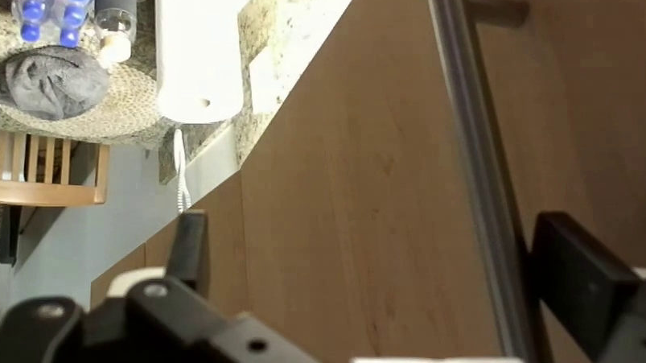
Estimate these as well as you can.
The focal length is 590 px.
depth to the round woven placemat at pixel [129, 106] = 1408 mm.
